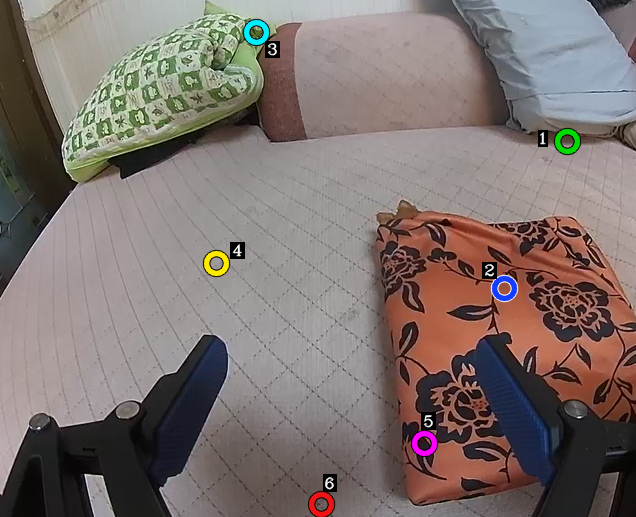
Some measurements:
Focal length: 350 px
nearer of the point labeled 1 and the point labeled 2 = The point labeled 2.
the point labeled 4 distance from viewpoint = 43 centimetres.
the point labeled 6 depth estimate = 21 centimetres.
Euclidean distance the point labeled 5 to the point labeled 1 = 62 centimetres.
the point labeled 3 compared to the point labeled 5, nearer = The point labeled 5.
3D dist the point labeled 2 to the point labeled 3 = 78 centimetres.
